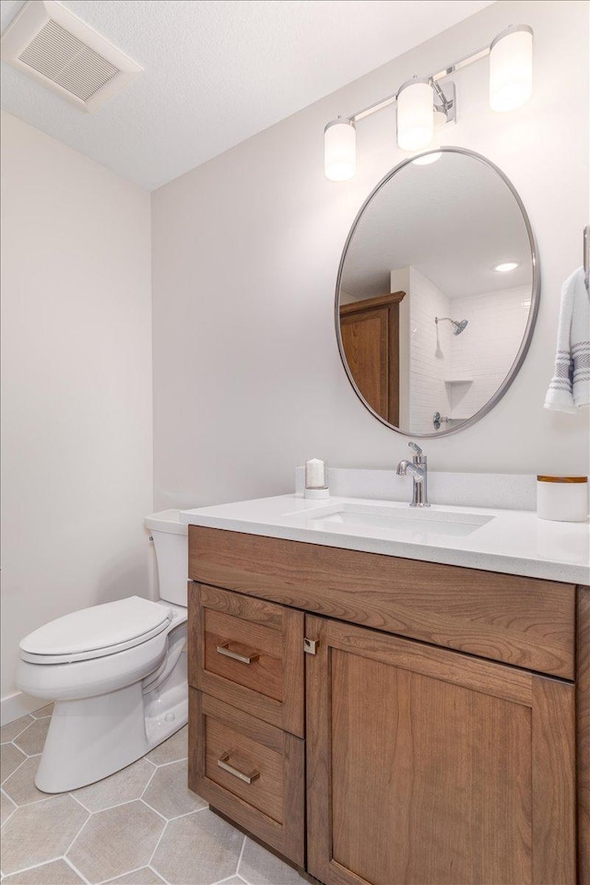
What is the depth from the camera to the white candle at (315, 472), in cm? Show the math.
Opposite edges: (315, 458), (315, 489)
True size parallel to the image plane ≈ 10.6 cm
Apparent size = 489 − 458 = 31 px
Focal length ≈ 470 px
Depth = focal length × true size / apparent size = 470 × 10.6 / 31 = 160.7 cm
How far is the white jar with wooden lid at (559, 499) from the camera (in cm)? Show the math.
Opposite edges: (536, 499), (588, 499)
True size parallel to the image plane ≈ 12.2 cm
Apparent size = 588 − 536 = 52 px
Depth = focal length × true size / apparent size = 470 × 12.2 / 52 = 110.3 cm
